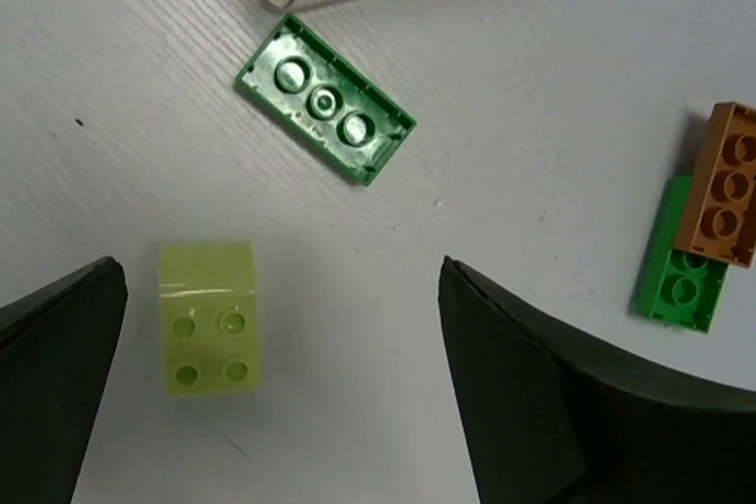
how much further does the gripper need to advance to be level with the orange lego at (740,161)
Roughly is fine.
9 cm

Give the lateral move that would center the gripper on the orange lego at (740,161). Roughly is fine.
19 cm right

how far ahead of the gripper tips is the bright green lego at (206,281) along its axis
Roughly is fine.
2 cm

left/right distance from the fingertips to the bright green lego at (206,281)
Roughly is fine.
3 cm left

